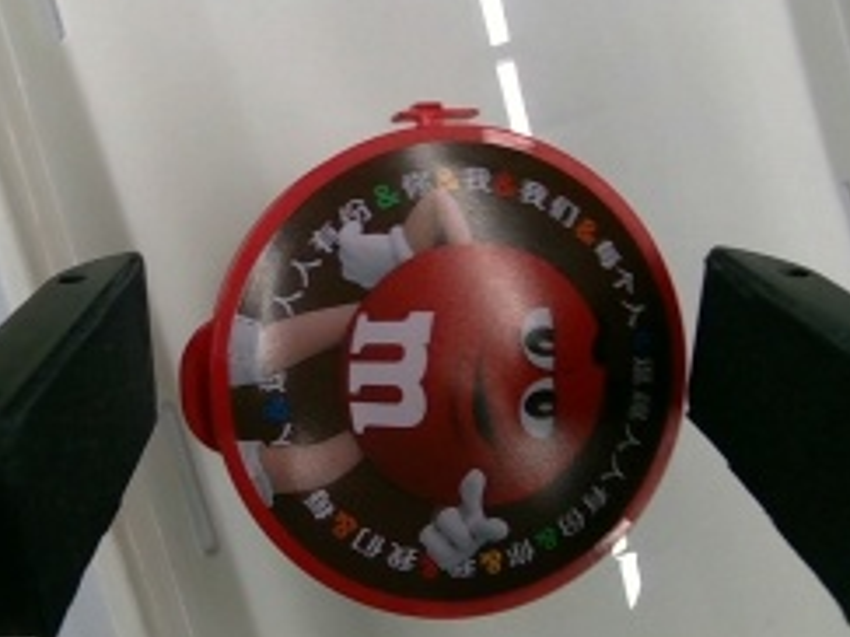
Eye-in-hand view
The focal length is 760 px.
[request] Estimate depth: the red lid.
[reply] About 9.5 cm.
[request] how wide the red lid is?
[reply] About 6.3 cm.
